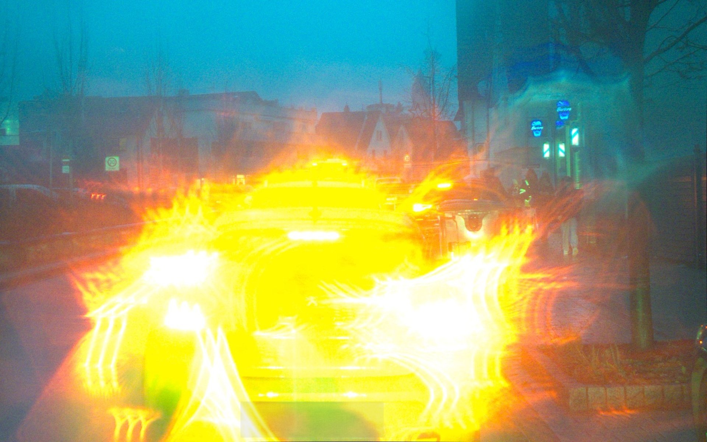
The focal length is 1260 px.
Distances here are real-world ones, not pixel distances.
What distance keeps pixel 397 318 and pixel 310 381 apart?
1.65ft

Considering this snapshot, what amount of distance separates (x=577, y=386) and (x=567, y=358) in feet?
2.86

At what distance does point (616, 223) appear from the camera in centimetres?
2834

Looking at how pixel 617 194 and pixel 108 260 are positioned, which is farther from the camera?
pixel 617 194

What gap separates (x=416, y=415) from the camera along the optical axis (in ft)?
19.4

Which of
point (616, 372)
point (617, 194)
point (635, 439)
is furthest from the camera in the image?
point (617, 194)

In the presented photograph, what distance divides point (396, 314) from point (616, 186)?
23470 millimetres

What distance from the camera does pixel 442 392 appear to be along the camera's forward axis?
5.97 meters

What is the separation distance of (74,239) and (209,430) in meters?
20.6

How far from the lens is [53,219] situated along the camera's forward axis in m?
25.7

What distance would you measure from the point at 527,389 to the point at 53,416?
11.8 feet

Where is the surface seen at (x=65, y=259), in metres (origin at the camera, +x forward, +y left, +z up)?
(25.15, 5.69, -0.86)

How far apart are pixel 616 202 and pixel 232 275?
77.2 ft

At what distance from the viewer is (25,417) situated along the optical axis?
8.55 metres

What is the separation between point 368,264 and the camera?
606 centimetres

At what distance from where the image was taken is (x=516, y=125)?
52500mm

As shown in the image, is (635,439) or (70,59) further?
(70,59)

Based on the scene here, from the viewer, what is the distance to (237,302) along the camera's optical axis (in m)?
5.95

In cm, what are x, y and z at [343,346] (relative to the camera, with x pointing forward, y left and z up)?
(592, 4, -61)

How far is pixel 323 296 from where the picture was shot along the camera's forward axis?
19.6 feet

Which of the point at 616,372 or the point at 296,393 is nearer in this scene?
the point at 296,393

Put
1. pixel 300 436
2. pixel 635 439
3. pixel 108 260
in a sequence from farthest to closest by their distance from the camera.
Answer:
pixel 108 260, pixel 635 439, pixel 300 436

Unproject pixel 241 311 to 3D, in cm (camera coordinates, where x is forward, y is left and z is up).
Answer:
(601, 53, -45)
